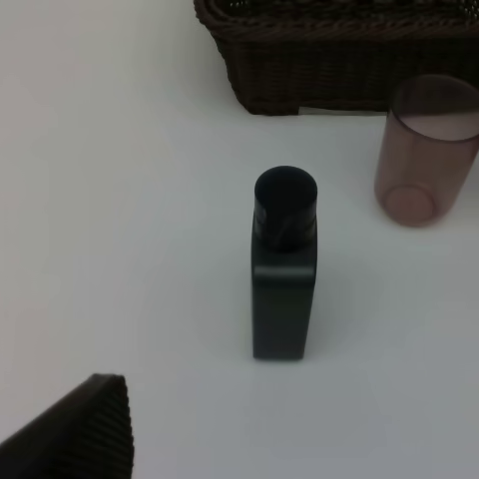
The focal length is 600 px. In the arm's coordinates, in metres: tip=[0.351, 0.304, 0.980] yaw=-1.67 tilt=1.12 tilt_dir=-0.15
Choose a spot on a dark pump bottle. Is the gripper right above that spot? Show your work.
Dark pump bottle: at (285, 224)
Spot straight below the gripper: below the picture
Error right in the picture ≈ -0.003 m
Error up in the picture ≈ 0.130 m
Picture right, in the arm's axes = (cos(yaw), sin(yaw)) = (cos(-1.67), sin(-1.67)) = (-0.099, -0.995)
Picture up, in the arm's axes = (-sin(yaw), cos(yaw)) = (0.995, -0.099)
Move = error right × picture right + error up × picture up = -0.003 × (-0.099, -0.995) + 0.130 × (0.995, -0.099) = (0.130, -0.010) m
Goal = tip + move = (0.351, 0.304) + (0.130, -0.010) = (0.481, 0.294) m
Length of the move = √(0.130² + (-0.010)²) = 0.130 m
Lined up (within 0.02 m)? 0.130 ≥ 0.02, so no
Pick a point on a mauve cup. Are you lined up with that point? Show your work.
Mauve cup: at (440, 119)
Spot straight below the gripper: below the picture
Error right in the picture ≈ 0.104 m
Error up in the picture ≈ 0.277 m
Picture right, in the arm's axes = (cos(yaw), sin(yaw)) = (cos(-1.67), sin(-1.67)) = (-0.099, -0.995)
Picture up, in the arm's axes = (-sin(yaw), cos(yaw)) = (0.995, -0.099)
Move = error right × picture right + error up × picture up = 0.104 × (-0.099, -0.995) + 0.277 × (0.995, -0.099) = (0.265, -0.131) m
Goal = tip + move = (0.351, 0.304) + (0.265, -0.131) = (0.616, 0.173) m
Length of the move = √(0.265² + (-0.131)²) = 0.296 m
Lined up (within 0.02 m)? 0.296 ≥ 0.02, so no
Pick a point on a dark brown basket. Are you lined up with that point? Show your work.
Dark brown basket: at (294, 54)
Spot straight below the gripper: below the picture
Error right in the picture ≈ 0.004 m
Error up in the picture ≈ 0.355 m
Picture right, in the arm's axes = (cos(yaw), sin(yaw)) = (cos(-1.67), sin(-1.67)) = (-0.099, -0.995)
Picture up, in the arm's axes = (-sin(yaw), cos(yaw)) = (0.995, -0.099)
Move = error right × picture right + error up × picture up = 0.004 × (-0.099, -0.995) + 0.355 × (0.995, -0.099) = (0.353, -0.039) m
Goal = tip + move = (0.351, 0.304) + (0.353, -0.039) = (0.704, 0.265) m
Length of the move = √(0.353² + (-0.039)²) = 0.355 m
Lined up (within 0.02 m)? 0.355 ≥ 0.02, so no
